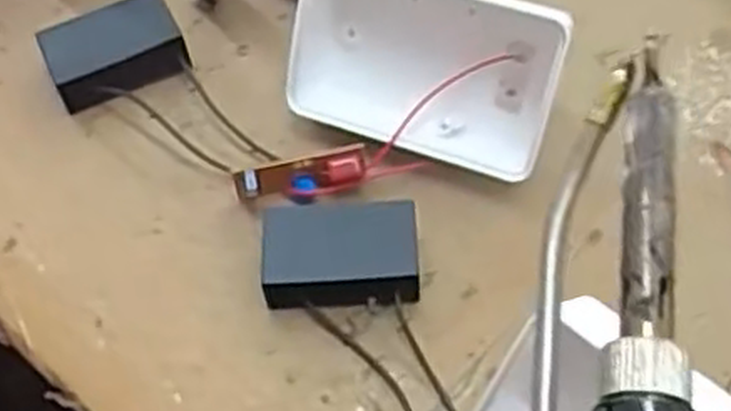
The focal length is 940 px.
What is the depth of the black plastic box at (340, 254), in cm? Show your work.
Edges: (260, 254), (419, 254)
Actual size ≈ 5.1 cm
Apparent size = 419 − 260 = 159 px
Distance = focal length × actual size ÷ apparent size = 940 × 5.1 ÷ 159 = 30.2 cm
